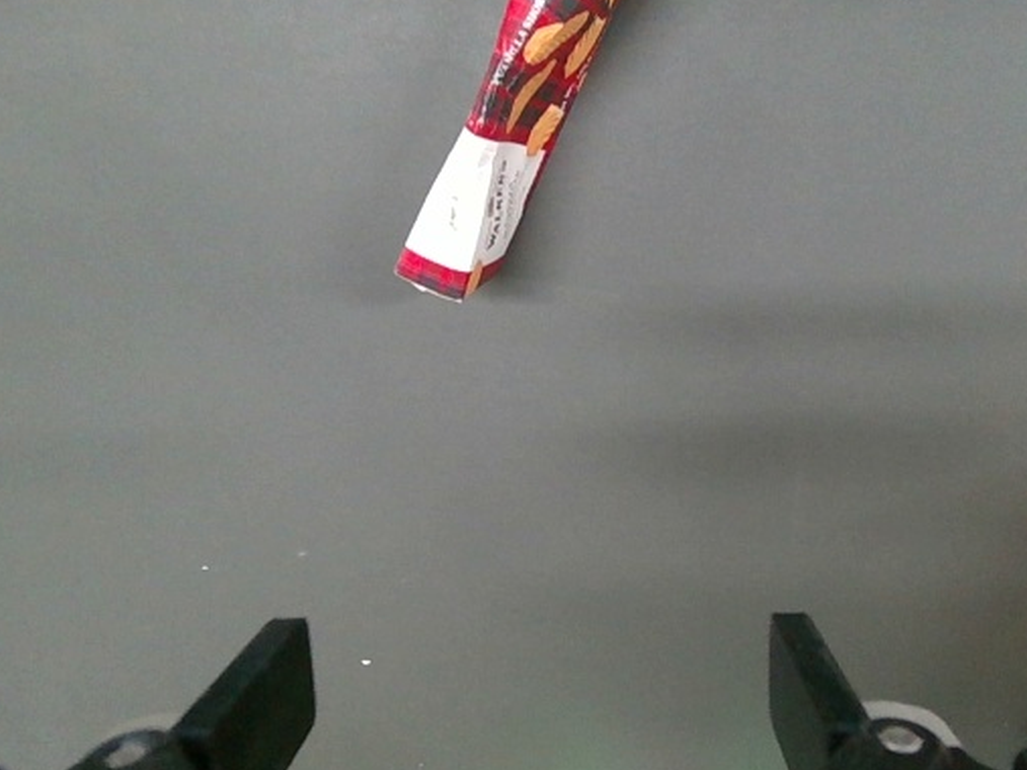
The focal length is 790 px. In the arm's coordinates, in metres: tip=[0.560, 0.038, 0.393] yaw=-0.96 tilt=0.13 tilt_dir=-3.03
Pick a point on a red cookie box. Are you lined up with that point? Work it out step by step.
Red cookie box: at (511, 96)
Spot straight below the gripper: (607, 290)
Offset right in the image ~ -0.046 m
Offset up in the image ~ 0.120 m
Image right, in the arm's axes = (cos(yaw), sin(yaw)) = (cos(-0.96), sin(-0.96)) = (0.574, -0.819)
Image up, in the arm's axes = (-sin(yaw), cos(yaw)) = (0.819, 0.574)
Move = offset right * image right + offset up * image up = -0.046 * (0.574, -0.819) + 0.120 * (0.819, 0.574) = (0.072, 0.107) m
New position = tip + move = (0.560, 0.038) + (0.072, 0.107) = (0.632, 0.145) m
Distance to move = sqrt(0.072**2 + 0.107**2) = 0.129 m
Lined up (within 0.02 m)? 0.129 >= 0.02, so no
